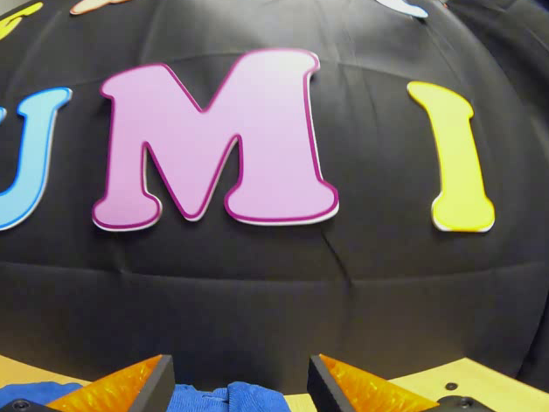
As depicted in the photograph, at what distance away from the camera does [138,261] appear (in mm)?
347

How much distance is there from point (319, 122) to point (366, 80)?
14.7 cm

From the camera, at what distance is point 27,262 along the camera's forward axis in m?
0.323

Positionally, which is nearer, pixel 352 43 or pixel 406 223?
pixel 406 223

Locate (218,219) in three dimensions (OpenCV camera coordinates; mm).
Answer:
(-73, 20, 359)

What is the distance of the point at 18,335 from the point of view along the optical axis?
0.306 m

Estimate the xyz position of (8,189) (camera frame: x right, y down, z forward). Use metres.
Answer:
(-0.461, -0.055, 0.324)

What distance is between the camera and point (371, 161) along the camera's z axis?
1.261 feet

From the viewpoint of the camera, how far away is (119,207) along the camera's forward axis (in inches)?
13.73

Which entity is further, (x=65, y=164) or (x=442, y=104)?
(x=442, y=104)

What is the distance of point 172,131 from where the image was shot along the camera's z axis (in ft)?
1.193

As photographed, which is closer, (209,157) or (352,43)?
(209,157)

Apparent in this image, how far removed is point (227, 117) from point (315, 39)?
0.841 ft

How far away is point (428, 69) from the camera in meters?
0.458

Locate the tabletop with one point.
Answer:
(467, 387)

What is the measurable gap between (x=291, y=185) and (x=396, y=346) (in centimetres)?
33.4

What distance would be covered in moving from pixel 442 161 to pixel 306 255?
29.4 centimetres

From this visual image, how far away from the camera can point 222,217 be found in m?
0.359
